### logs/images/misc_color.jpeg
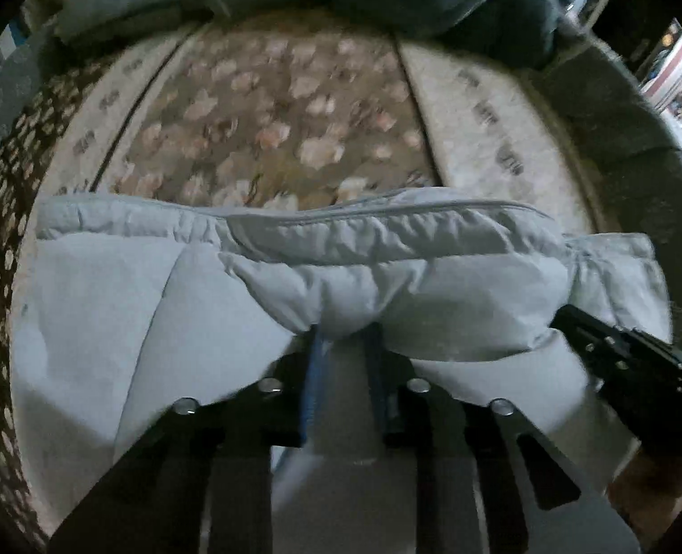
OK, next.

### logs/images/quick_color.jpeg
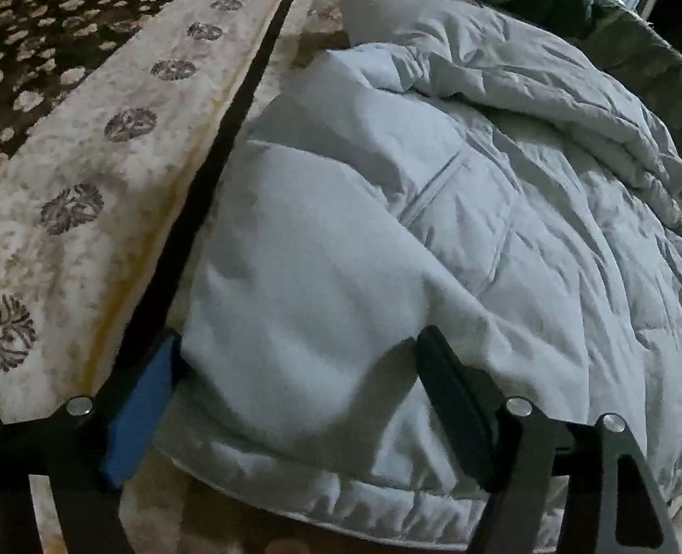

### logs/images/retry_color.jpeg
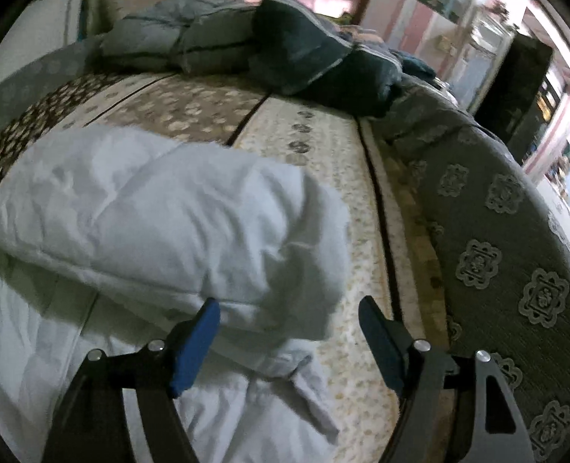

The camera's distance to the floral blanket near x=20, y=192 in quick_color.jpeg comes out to eighteen centimetres.
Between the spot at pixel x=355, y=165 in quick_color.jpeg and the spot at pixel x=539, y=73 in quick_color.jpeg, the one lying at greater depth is the spot at pixel x=539, y=73 in quick_color.jpeg.
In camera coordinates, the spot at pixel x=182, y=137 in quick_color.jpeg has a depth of twenty-four centimetres.
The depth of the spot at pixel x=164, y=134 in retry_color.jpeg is thirty-nine centimetres.
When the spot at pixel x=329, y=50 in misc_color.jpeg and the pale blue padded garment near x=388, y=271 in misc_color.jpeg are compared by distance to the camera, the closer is the pale blue padded garment near x=388, y=271 in misc_color.jpeg.
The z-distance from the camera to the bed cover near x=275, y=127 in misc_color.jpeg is twenty-seven centimetres.
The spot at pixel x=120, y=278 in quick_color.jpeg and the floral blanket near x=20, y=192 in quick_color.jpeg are twelve centimetres apart.
